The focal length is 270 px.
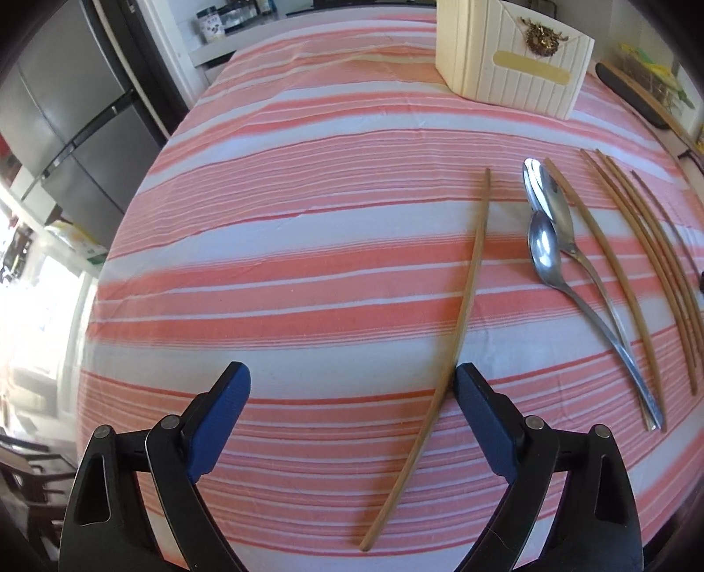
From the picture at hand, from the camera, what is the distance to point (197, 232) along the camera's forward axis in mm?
166

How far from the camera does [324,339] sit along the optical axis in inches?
4.98

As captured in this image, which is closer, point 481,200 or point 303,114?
point 481,200

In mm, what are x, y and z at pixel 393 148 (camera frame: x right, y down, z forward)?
(32, -103, 176)

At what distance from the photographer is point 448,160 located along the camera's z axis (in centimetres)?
16.7

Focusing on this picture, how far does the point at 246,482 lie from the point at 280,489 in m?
0.02

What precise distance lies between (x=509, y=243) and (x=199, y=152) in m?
0.28

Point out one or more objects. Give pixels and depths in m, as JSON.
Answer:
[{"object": "slim bamboo chopstick", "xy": [462, 308], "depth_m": 0.125}, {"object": "desk", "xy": [286, 220], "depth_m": 0.159}]

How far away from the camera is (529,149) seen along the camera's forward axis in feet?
0.55

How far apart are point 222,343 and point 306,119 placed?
19.8cm

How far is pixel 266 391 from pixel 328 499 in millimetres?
59

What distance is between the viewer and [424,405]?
0.11 meters

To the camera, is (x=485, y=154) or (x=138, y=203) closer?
(x=485, y=154)

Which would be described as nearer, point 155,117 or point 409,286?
point 409,286

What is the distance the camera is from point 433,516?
0.277 ft

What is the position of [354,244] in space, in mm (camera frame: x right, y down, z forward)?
(3, -25, 146)

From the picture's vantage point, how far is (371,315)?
129 millimetres

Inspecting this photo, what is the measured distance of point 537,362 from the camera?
0.353 ft
